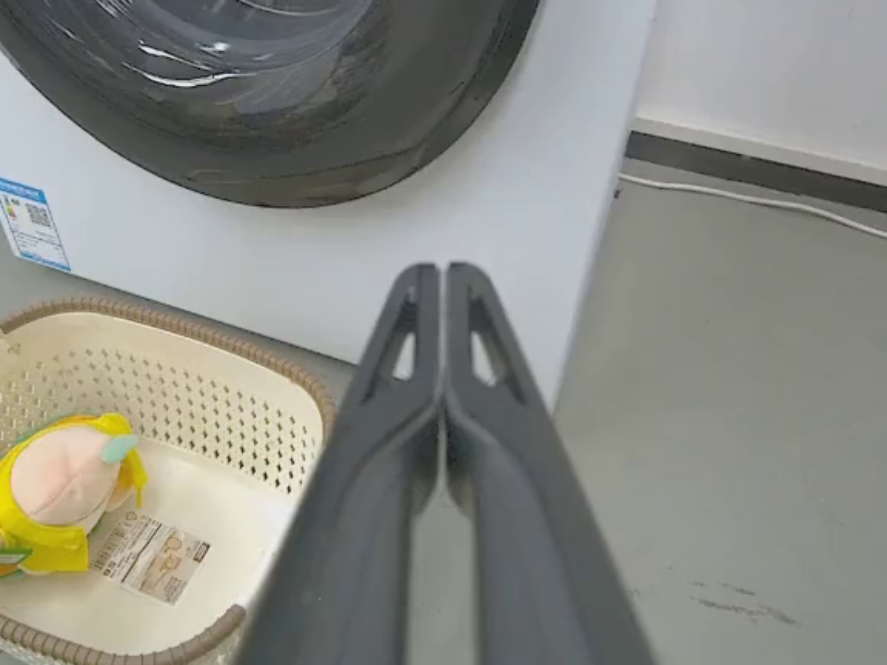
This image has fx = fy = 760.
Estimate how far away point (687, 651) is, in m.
0.575
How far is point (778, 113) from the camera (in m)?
0.991
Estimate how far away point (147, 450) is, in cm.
66.9
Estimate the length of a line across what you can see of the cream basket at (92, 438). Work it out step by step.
Physical span ≈ 25.9 cm
Edges: (4, 648), (147, 308)
Apparent span = √((147 - 4)² + (648 - 308)²) = 369 px
